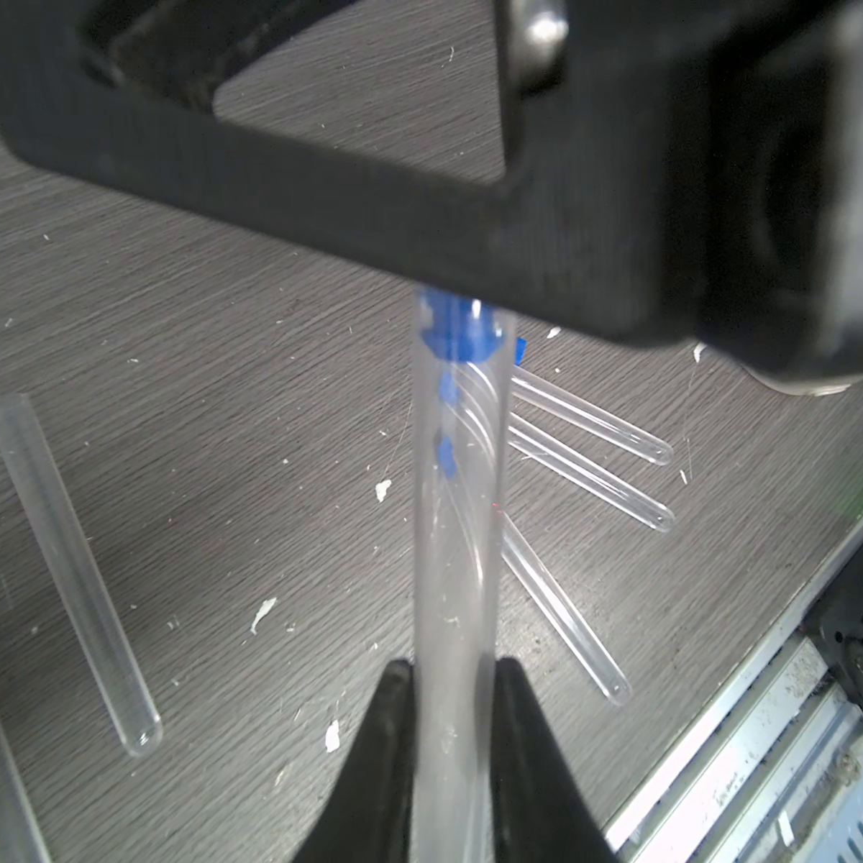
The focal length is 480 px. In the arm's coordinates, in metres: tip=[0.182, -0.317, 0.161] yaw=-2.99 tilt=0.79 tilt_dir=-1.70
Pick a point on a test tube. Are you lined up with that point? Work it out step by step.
Test tube: at (11, 418)
Where the gripper would land if lowered vertically: (358, 619)
Error right in the image ≈ -0.154 m
Error up in the image ≈ 0.081 m
Image right, in the arm's axes = (cos(yaw), sin(yaw)) = (cos(-2.99), sin(-2.99)) = (-0.989, -0.151)
Image up, in the arm's axes = (-sin(yaw), cos(yaw)) = (0.151, -0.989)
Move = error right × image right + error up × image up = -0.154 × (-0.989, -0.151) + 0.081 × (0.151, -0.989) = (0.165, -0.057) m
New position = tip + move = (0.182, -0.317) + (0.165, -0.057) = (0.347, -0.374) m
Length of the move = √(0.165² + (-0.057)²) = 0.175 m
Lined up (within 0.02 m)? 0.175 ≥ 0.02, so no
